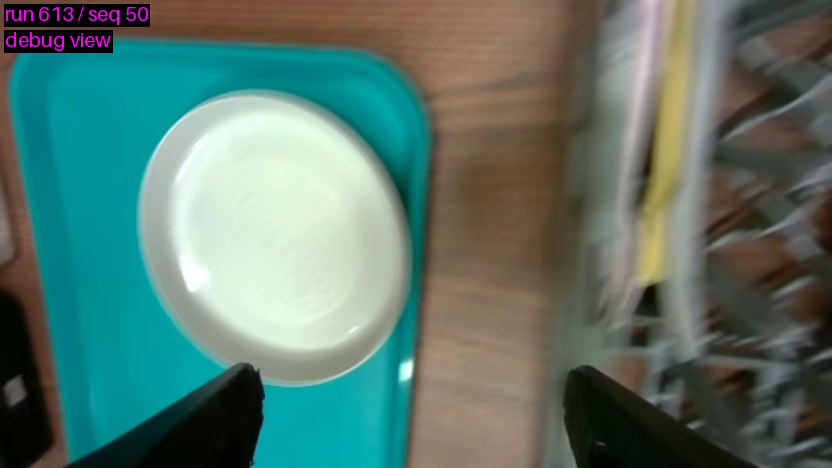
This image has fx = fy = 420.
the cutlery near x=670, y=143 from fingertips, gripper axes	Right 11 centimetres, then up 3 centimetres, then forward 11 centimetres.
